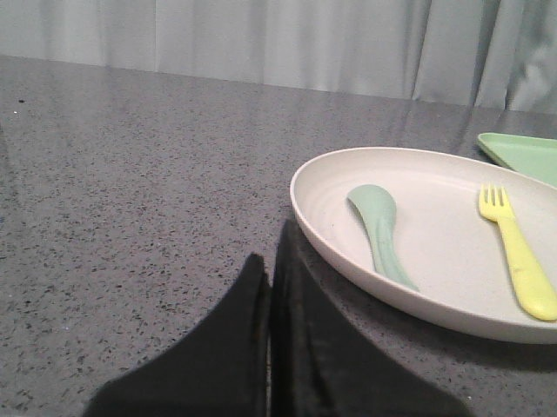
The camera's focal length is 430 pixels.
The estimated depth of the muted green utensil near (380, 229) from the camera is 29.0 cm.
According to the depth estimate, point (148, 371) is 6.3 cm from the camera.
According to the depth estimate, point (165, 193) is 33.1 cm from the camera.
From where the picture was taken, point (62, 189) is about 32.0 cm away.
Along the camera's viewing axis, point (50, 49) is 71.9 cm out.
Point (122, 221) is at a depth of 28.7 cm.
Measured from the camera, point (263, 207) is 32.7 cm away.
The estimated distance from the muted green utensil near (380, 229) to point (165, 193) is 16.4 cm.
